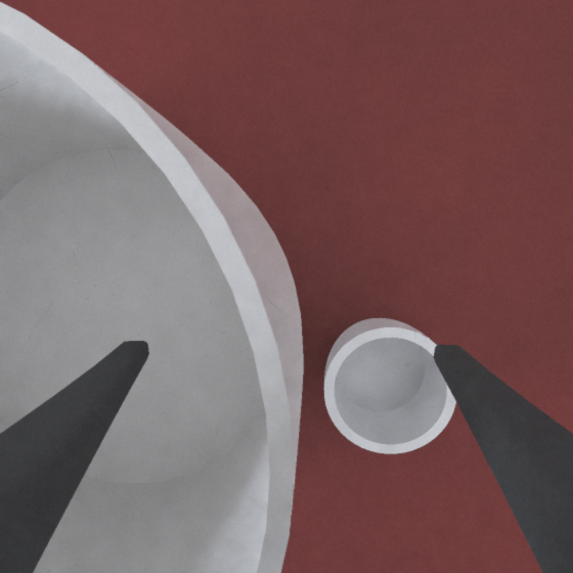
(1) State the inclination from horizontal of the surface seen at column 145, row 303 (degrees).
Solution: About 0 deg.
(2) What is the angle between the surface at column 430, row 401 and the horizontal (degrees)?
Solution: About 87 deg.
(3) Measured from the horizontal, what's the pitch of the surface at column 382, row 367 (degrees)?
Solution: About 0 deg.
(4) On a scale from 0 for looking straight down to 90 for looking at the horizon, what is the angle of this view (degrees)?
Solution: About 8 deg.
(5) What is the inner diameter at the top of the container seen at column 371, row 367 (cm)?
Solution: About 3.7 centimeters.
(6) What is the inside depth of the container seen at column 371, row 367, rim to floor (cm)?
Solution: About 2.4 centimeters.
